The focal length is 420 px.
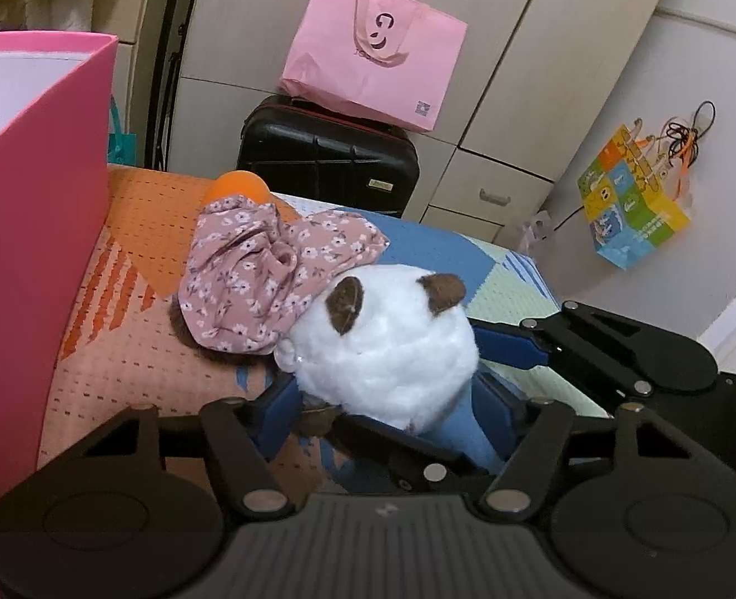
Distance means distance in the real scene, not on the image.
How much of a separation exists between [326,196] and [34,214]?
0.682m

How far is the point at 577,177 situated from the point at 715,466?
3.703ft

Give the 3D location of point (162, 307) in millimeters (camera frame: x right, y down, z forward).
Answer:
(-101, 4, 185)

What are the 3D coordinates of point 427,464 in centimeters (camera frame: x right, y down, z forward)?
(1.8, 5.1, 12.0)

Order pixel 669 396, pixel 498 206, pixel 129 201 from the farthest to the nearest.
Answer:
1. pixel 498 206
2. pixel 129 201
3. pixel 669 396

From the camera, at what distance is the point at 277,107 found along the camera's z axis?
0.727 meters

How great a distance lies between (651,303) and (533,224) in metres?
0.463

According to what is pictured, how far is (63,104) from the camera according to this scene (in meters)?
0.105

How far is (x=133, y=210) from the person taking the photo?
0.222m

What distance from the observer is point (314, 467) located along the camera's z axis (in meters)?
0.159

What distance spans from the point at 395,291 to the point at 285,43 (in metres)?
0.814

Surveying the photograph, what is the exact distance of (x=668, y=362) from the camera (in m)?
0.135

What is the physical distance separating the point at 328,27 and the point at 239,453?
0.775 meters

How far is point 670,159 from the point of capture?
63.9 centimetres

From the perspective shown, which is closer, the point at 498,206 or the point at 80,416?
the point at 80,416

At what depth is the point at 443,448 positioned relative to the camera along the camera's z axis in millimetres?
121

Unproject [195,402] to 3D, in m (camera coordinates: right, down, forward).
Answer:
(-0.072, 0.043, 0.160)

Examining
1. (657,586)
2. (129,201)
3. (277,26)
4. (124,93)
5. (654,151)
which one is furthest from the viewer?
(124,93)

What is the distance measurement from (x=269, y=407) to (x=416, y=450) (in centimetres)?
4.7

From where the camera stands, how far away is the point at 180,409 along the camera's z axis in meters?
0.154

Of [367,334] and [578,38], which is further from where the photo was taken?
[578,38]

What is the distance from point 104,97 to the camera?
151 mm

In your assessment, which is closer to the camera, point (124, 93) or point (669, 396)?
point (669, 396)
